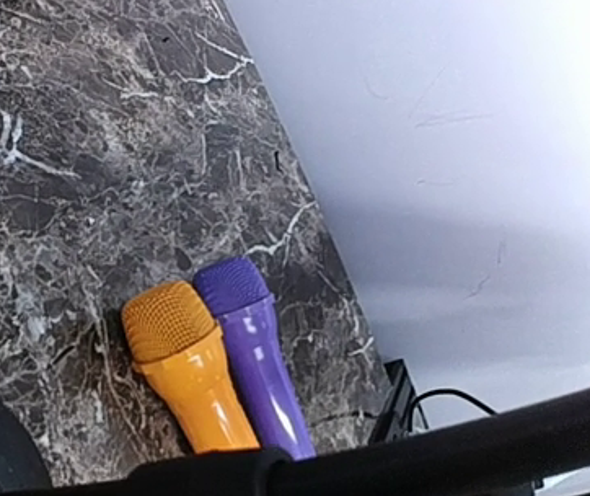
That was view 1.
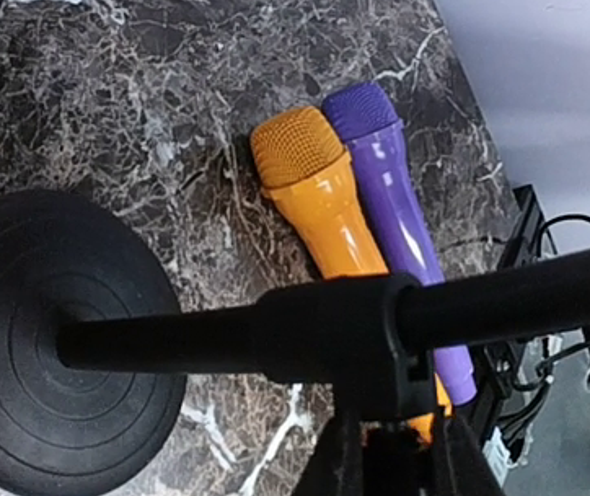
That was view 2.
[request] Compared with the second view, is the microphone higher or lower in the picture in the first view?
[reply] Lower
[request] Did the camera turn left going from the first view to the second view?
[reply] Yes
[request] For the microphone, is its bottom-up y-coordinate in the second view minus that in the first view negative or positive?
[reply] Positive
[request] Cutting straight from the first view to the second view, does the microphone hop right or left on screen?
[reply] Right
